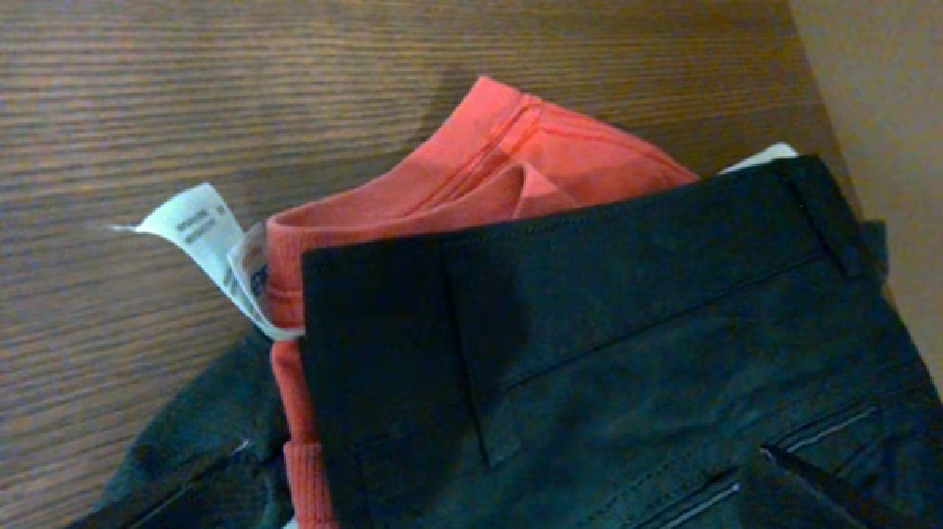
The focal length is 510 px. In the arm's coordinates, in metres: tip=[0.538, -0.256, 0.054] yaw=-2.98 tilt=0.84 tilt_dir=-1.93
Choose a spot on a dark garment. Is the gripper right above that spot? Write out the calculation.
Dark garment: at (563, 360)
Going straight down, the gripper lands at: (447, 463)
Error right in the picture ≈ 0.034 m
Error up in the picture ≈ 0.026 m
Picture right, in the arm's axes = (cos(yaw), sin(yaw)) = (cos(-2.98), sin(-2.98)) = (-0.987, -0.161)
Picture up, in the arm's axes = (-sin(yaw), cos(yaw)) = (0.161, -0.987)
Move = error right × picture right + error up × picture up = 0.034 × (-0.987, -0.161) + 0.026 × (0.161, -0.987) = (-0.029, -0.031) m
Goal = tip + move = (0.538, -0.256) + (-0.029, -0.031) = (0.509, -0.287) m
Length of the move = √((-0.029)² + (-0.031)²) = 0.042 m
Lined up (within 0.02 m)? 0.042 ≥ 0.02, so no
